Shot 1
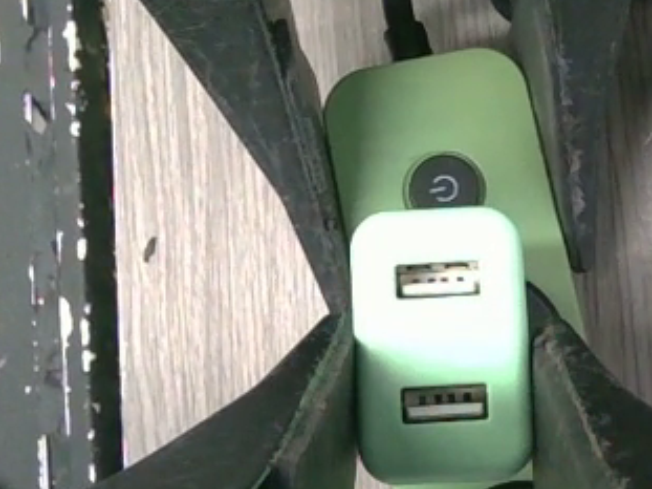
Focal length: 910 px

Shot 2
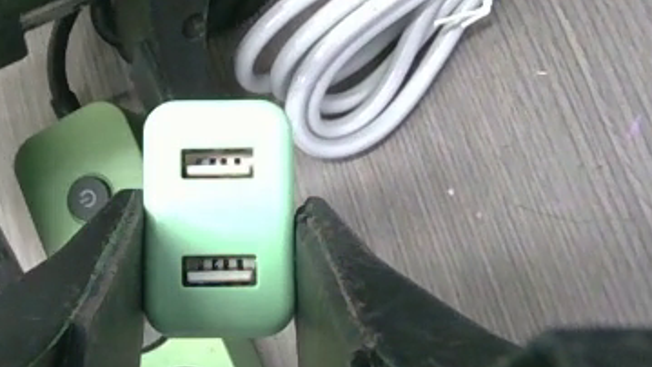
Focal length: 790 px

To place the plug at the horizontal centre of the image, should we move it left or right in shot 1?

left

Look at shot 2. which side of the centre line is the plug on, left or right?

left

